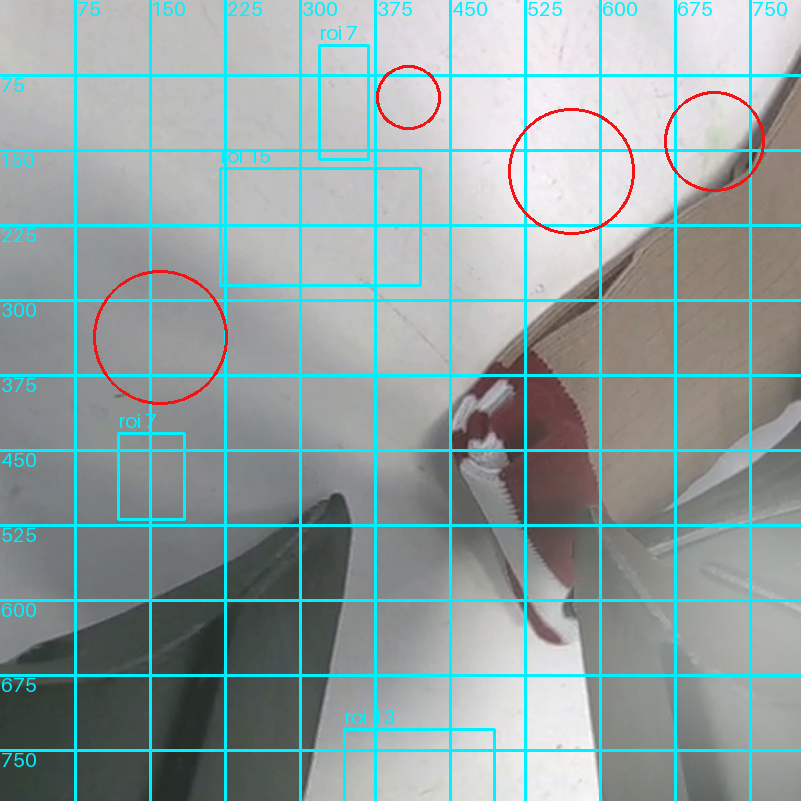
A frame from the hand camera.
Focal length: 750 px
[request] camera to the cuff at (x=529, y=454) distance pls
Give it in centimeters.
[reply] 15 centimetres
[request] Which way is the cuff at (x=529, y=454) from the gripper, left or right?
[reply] right
